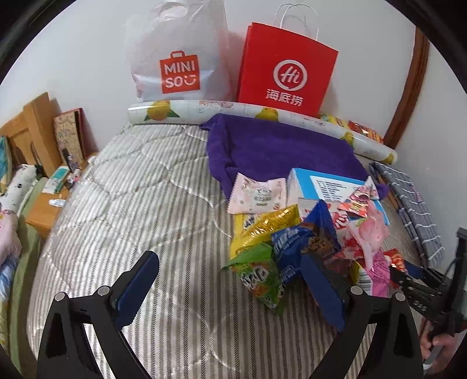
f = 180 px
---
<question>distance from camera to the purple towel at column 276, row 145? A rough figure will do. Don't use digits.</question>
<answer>Three hundred sixty-six millimetres.</answer>
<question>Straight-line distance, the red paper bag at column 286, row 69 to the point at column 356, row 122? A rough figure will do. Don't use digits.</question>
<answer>Four hundred nineteen millimetres.</answer>
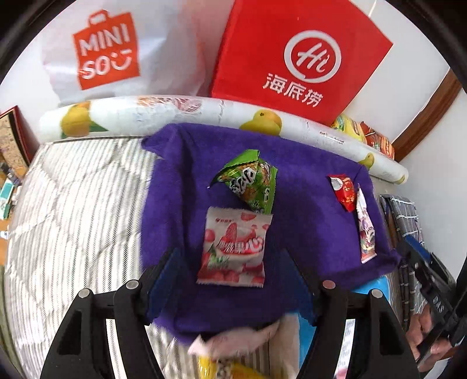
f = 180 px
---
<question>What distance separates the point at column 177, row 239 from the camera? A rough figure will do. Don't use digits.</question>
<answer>One hundred forty-three millimetres.</answer>
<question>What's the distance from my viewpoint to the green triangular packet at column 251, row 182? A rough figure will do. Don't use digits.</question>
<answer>One hundred sixty-nine millimetres.</answer>
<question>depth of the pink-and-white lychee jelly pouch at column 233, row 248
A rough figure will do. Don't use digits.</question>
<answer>One hundred fifty-six millimetres.</answer>
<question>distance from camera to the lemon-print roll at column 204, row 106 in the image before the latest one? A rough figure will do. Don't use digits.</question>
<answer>Three hundred fifty-two millimetres.</answer>
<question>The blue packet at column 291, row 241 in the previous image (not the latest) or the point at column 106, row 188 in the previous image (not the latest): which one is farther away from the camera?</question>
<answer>The point at column 106, row 188 in the previous image (not the latest).</answer>
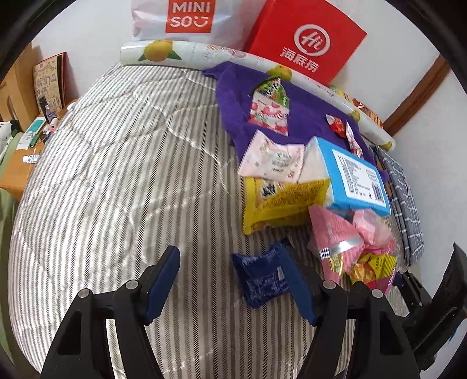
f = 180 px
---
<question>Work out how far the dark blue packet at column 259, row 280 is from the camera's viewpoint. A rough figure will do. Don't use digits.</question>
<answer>One hundred thirty-six millimetres.</answer>
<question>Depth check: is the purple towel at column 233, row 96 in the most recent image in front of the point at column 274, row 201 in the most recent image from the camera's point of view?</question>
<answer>No.</answer>
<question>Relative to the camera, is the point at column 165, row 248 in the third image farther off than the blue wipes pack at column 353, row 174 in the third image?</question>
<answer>No.</answer>
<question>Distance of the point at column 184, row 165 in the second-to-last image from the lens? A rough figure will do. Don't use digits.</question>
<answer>One hundred seventy-nine millimetres.</answer>
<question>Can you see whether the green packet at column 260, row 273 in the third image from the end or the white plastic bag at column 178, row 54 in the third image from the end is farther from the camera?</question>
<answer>The white plastic bag.</answer>
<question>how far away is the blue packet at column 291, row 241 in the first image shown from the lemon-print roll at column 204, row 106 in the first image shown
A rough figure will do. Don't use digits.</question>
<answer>Three hundred forty-one millimetres.</answer>
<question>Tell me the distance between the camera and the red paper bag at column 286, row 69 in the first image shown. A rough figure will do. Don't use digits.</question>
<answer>Three hundred twenty-four millimetres.</answer>
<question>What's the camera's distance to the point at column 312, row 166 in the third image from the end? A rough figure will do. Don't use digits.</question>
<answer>Three hundred thirty-eight millimetres.</answer>
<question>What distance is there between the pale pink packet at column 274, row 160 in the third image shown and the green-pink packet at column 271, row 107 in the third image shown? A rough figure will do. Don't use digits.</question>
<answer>One hundred twenty-three millimetres.</answer>
